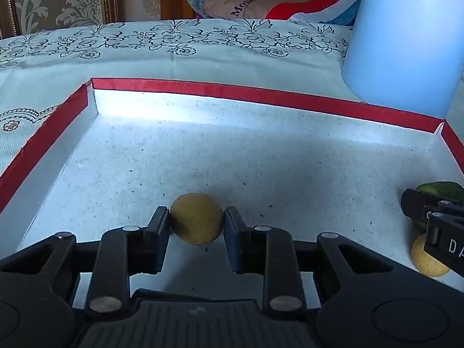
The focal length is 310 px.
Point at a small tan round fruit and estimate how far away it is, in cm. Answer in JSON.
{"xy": [195, 222], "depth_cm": 14.3}
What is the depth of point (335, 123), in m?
0.23
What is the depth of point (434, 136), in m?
0.21
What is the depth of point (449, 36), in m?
0.22
